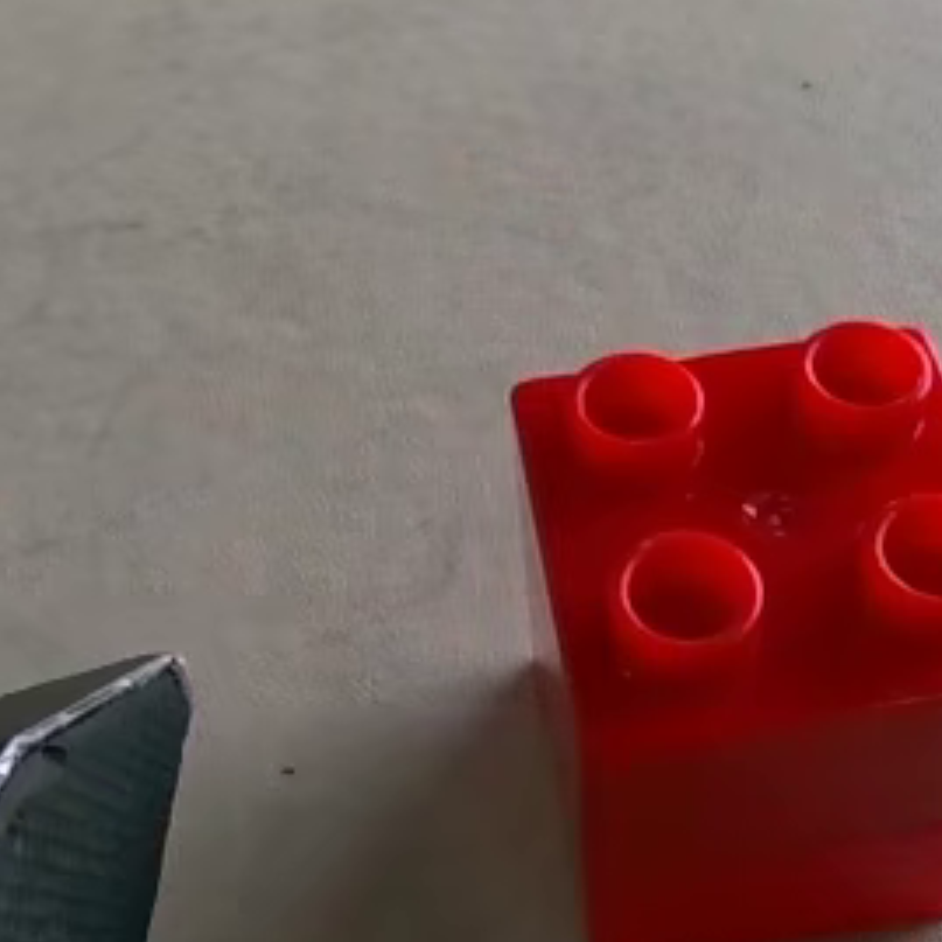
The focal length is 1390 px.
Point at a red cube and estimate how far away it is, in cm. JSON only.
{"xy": [803, 646], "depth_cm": 8.6}
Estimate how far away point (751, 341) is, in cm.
14.5
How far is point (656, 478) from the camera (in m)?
0.092
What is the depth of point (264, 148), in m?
0.167
